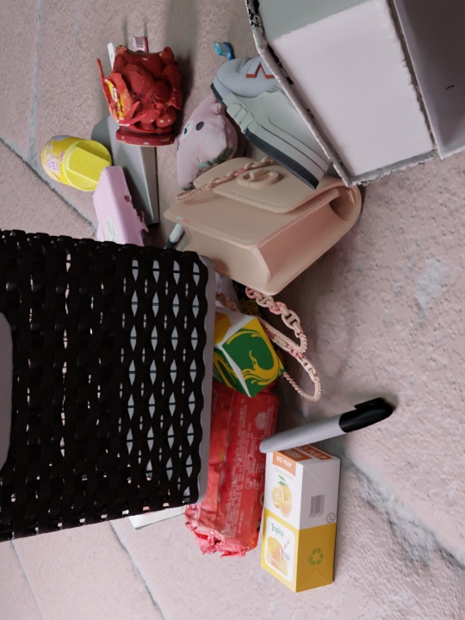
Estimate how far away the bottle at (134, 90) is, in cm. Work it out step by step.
Edge pixels: (140, 50), (140, 146)
Physical size ≈ 11.0 cm
Size in the image = 146 − 50 = 96 px
Focal length ≈ 790 px
Distance = focal length × physical size / size in the image = 790 × 11.0 / 96 = 90.5 cm
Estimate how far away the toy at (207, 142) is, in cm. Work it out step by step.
Edge pixels: (213, 95), (183, 189)
Physical size ≈ 10.4 cm
Size in the image = √((213 − 183)² + (189 − 95)²) = 99 px
Distance = focal length × physical size / size in the image = 790 × 10.4 / 99 = 83.0 cm
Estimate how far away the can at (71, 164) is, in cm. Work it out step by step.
Edge pixels: (40, 163), (111, 163)
Physical size ≈ 9.7 cm
Size in the image = 111 − 40 = 71 px
Distance = focal length × physical size / size in the image = 790 × 9.7 / 71 = 107.9 cm
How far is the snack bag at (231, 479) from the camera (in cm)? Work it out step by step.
Edge pixels: (241, 393), (215, 553)
Physical size ≈ 15.4 cm
Size in the image = √((241 − 215)² + (553 − 393)²) = 162 px
Distance = focal length × physical size / size in the image = 790 × 15.4 / 162 = 75.1 cm
